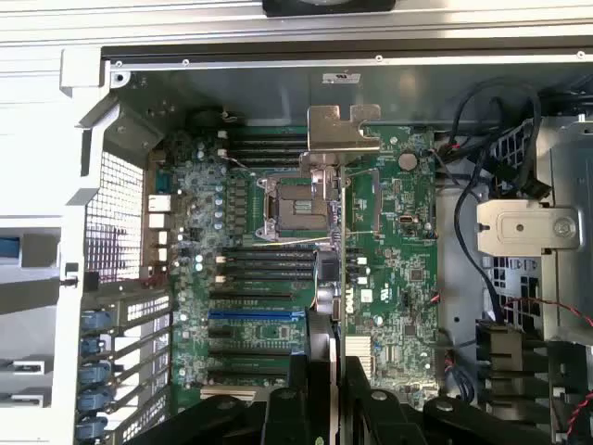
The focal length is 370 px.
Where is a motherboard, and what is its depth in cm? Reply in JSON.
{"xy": [258, 245], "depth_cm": 39.5}
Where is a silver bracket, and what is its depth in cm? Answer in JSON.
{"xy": [520, 227], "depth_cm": 29.7}
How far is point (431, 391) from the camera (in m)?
0.37
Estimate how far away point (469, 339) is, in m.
0.38
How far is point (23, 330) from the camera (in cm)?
41.7
